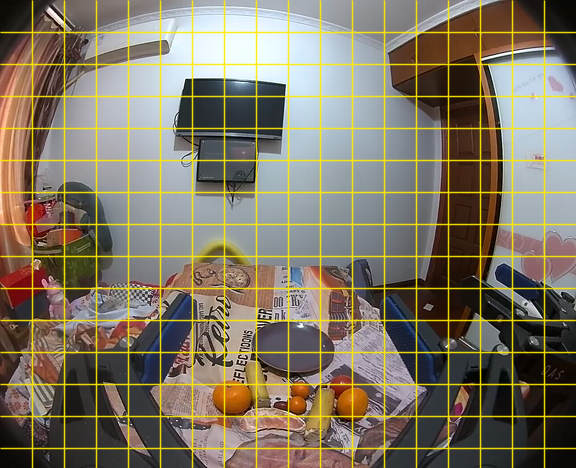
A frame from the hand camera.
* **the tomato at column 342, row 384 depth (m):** 0.3
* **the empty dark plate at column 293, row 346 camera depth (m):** 0.5
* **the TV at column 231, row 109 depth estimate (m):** 1.3
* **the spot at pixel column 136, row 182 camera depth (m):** 1.3
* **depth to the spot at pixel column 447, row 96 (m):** 1.4
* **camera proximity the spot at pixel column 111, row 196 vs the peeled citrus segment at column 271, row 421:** peeled citrus segment at column 271, row 421
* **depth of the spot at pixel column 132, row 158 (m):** 1.2
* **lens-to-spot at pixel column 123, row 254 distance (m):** 1.3
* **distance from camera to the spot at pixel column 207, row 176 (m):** 1.3
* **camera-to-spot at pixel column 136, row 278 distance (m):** 1.4
